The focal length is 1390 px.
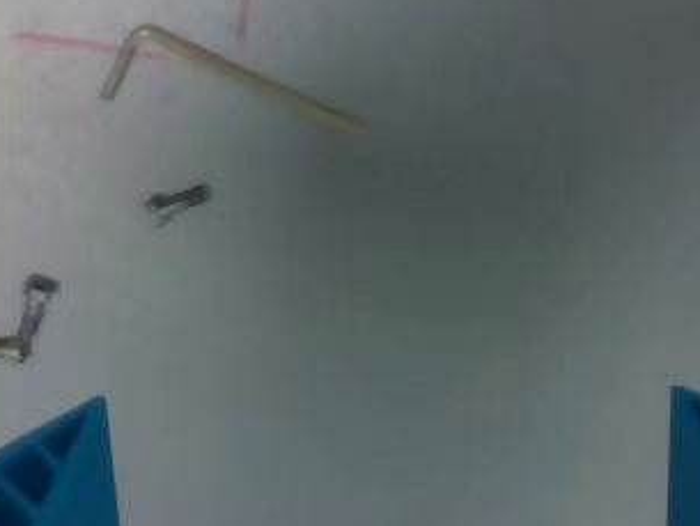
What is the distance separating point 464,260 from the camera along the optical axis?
337 mm

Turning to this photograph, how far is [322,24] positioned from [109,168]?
6.1 cm

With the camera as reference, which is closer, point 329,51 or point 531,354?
point 329,51

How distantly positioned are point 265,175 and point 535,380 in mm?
85

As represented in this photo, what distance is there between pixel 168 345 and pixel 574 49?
0.121m

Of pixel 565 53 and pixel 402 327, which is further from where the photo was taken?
pixel 402 327

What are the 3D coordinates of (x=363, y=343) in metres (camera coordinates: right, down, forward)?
(0.003, 0.020, 0.344)

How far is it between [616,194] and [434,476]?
0.086 m

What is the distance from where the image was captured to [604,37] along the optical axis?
0.320 m

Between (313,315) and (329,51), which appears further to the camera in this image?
(313,315)

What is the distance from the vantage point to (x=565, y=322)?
1.124 feet

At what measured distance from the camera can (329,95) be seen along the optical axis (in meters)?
0.324

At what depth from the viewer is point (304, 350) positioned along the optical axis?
0.345m

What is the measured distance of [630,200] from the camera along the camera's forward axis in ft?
1.092

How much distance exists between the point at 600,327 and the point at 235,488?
10.2cm

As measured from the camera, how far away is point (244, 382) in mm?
348

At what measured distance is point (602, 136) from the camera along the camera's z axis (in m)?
0.328

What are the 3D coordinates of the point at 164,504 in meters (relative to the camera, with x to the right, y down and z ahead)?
(-0.048, 0.062, 0.359)

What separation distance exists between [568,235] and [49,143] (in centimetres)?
12.4

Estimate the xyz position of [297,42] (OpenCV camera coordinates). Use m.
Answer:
(-0.012, -0.050, 0.321)

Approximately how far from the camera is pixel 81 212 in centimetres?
33.4
